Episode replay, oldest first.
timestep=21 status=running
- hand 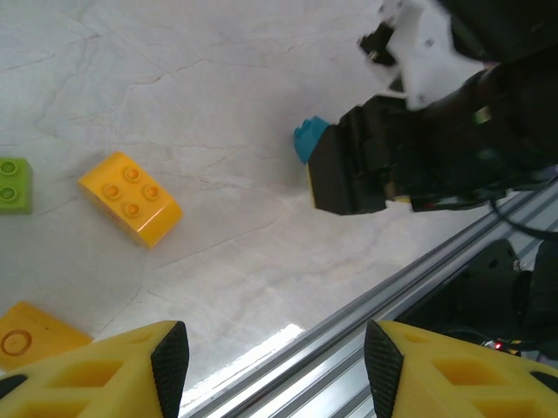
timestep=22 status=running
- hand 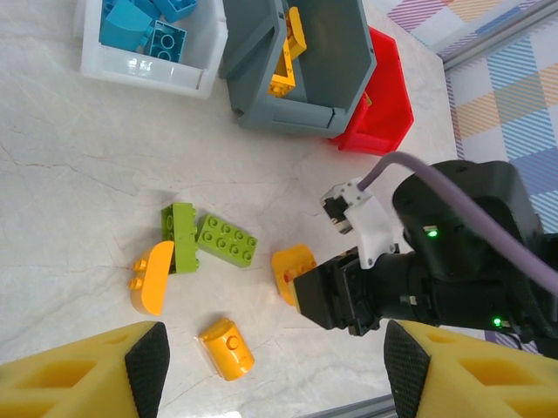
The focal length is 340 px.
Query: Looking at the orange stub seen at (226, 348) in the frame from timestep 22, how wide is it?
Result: roughly 1.4 inches
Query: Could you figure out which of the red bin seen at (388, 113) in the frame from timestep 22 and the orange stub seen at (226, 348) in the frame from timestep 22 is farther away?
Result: the red bin
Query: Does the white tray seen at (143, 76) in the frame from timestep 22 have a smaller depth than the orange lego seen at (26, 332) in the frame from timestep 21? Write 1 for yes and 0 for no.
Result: 0
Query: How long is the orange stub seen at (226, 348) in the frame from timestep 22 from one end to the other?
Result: roughly 2.2 inches
